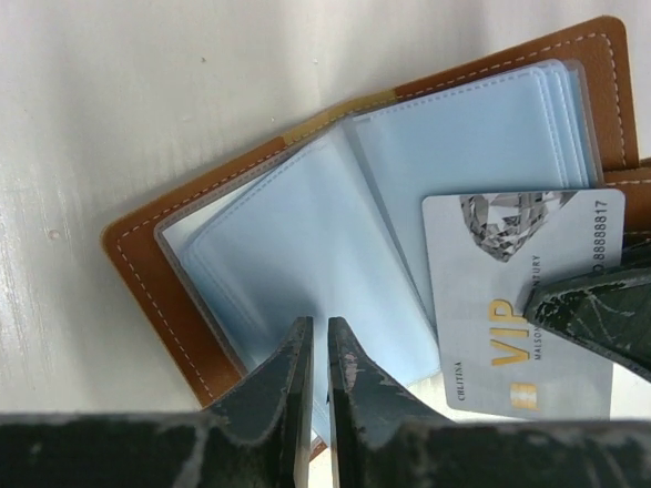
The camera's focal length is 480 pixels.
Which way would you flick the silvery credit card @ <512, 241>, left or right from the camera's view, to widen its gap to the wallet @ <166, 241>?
right
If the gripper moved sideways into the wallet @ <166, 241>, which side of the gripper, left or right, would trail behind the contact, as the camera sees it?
right
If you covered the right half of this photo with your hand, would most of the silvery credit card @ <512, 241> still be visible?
no
